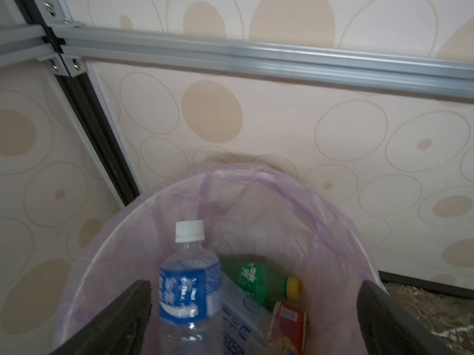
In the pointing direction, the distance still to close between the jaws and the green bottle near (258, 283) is 16.6 cm.
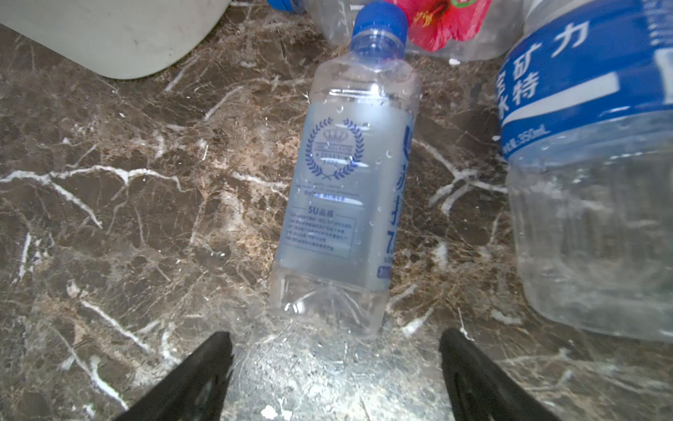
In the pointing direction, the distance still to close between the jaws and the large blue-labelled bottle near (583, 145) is 3.0 cm.
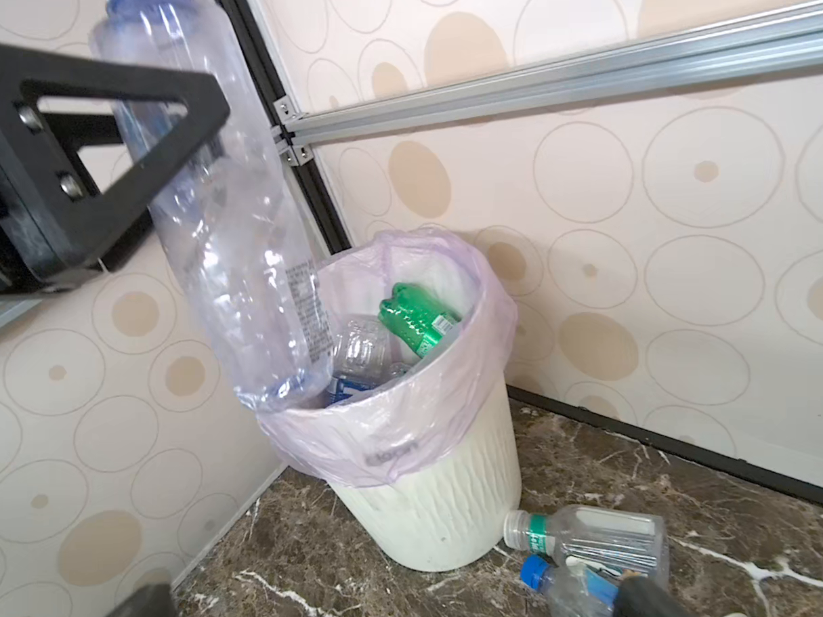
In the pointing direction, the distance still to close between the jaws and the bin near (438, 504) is 28.0 cm.
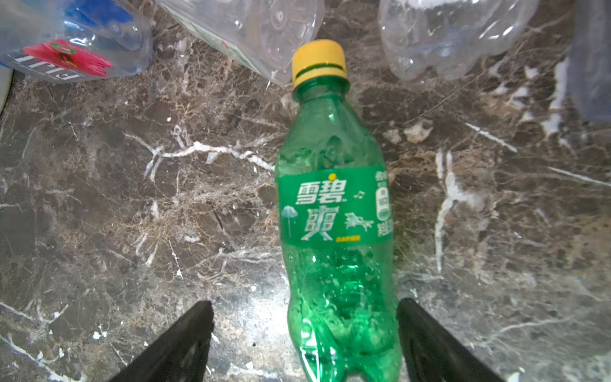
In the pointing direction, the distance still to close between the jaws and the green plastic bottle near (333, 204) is 1.8 cm.
